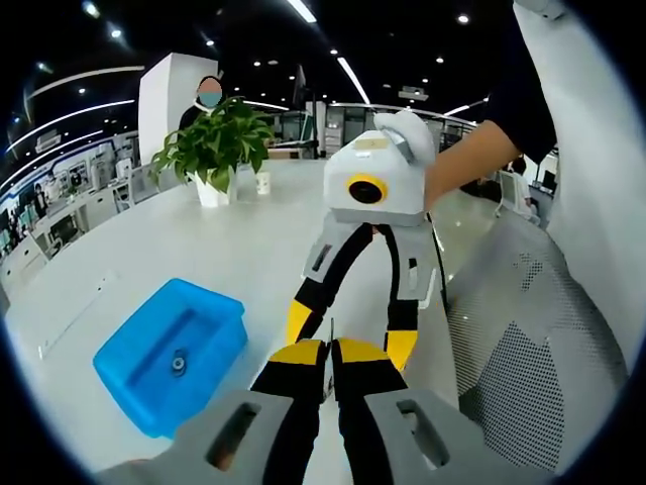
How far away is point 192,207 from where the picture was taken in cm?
62.3

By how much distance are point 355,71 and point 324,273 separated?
5.035m

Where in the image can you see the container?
(151, 333)

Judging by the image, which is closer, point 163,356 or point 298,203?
point 163,356

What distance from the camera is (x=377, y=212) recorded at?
0.506 ft

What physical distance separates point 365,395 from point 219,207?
26.59 inches

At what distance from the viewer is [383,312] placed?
25.9cm

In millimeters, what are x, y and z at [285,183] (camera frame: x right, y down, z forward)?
(-181, -261, 879)

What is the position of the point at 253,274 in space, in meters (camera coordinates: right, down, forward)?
(-0.117, 0.048, 0.324)

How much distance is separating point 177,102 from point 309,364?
344.9 cm

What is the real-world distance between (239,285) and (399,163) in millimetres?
274

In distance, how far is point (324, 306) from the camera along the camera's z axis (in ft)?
0.553

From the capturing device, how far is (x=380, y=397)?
5.4 cm

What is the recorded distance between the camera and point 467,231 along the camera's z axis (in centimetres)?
253.4

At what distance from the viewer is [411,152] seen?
13.2cm

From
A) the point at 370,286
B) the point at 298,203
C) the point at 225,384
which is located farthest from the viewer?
the point at 298,203

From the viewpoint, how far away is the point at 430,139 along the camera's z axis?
125 millimetres

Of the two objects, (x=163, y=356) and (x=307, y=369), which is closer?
(x=307, y=369)

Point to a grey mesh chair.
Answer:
(525, 354)
